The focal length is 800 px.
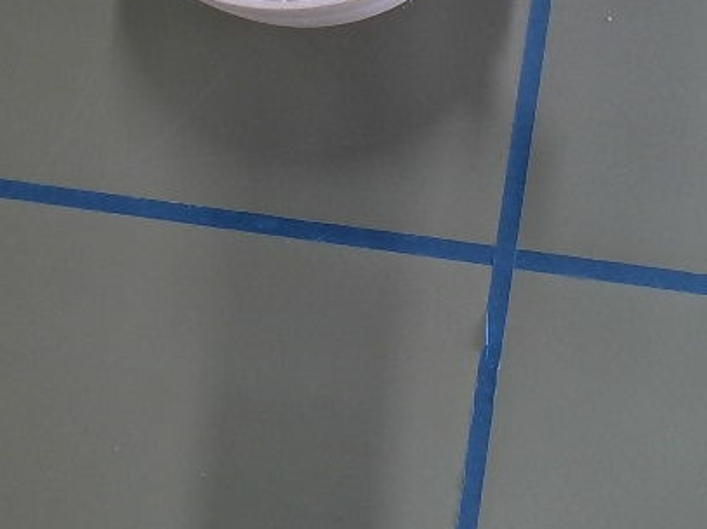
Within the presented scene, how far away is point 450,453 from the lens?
0.393 m

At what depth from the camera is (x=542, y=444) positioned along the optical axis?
15.28 inches

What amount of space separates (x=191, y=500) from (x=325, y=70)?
0.229 metres

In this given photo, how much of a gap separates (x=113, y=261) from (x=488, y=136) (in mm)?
203

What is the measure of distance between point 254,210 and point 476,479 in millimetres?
174

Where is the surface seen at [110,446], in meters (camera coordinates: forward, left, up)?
(0.413, 0.123, -0.093)

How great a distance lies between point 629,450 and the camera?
383 mm

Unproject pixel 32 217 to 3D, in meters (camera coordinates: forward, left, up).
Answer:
(0.426, 0.168, 0.025)

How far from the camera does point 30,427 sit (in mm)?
418

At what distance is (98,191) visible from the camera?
16.65 inches

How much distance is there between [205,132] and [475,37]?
0.481 feet

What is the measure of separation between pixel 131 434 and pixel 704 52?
0.345 metres

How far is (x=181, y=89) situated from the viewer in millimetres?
421

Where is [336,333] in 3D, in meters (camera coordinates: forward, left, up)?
(0.403, 0.009, -0.035)

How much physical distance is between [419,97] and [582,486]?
0.681ft

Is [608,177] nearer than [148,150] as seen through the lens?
Yes

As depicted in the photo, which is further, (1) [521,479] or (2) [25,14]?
(2) [25,14]

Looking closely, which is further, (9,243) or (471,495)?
(9,243)

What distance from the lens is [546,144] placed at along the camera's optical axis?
0.397 m

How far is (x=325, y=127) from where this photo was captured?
1.349 ft

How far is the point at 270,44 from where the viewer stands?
0.418 m
